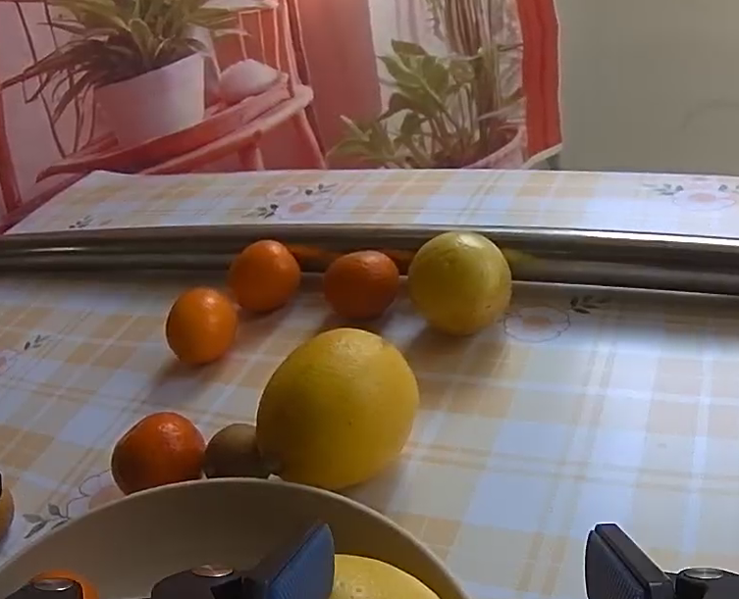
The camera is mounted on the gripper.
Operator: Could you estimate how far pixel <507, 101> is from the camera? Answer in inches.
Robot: 45.9 inches
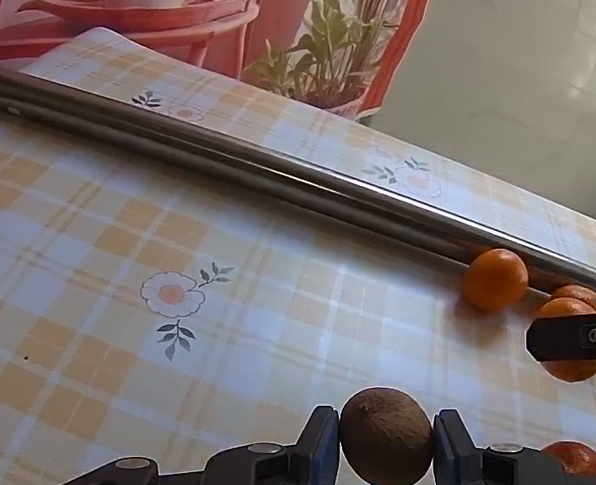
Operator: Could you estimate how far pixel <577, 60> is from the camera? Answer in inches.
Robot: 50.7 inches
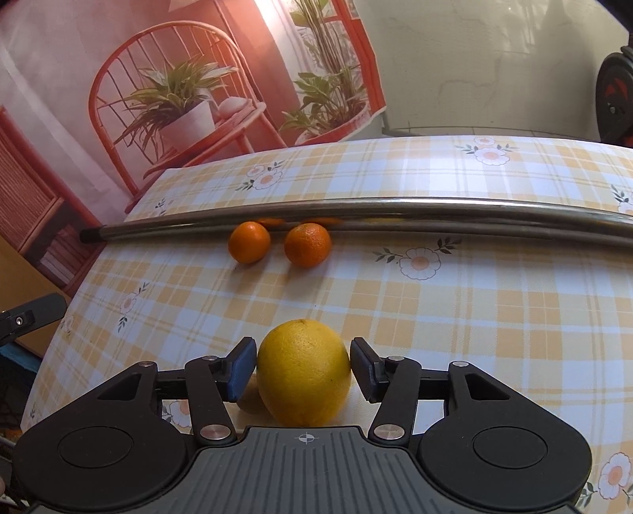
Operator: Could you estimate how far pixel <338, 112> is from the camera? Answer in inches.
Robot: 33.6 inches
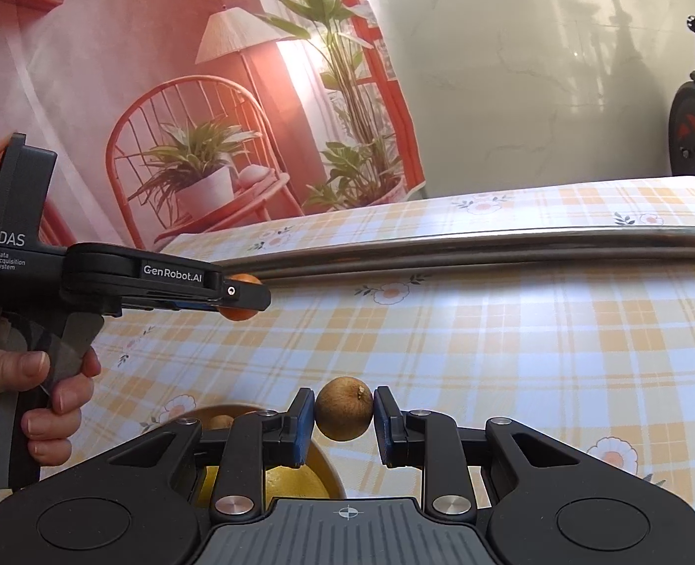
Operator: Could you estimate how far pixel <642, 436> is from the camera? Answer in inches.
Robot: 5.3 inches
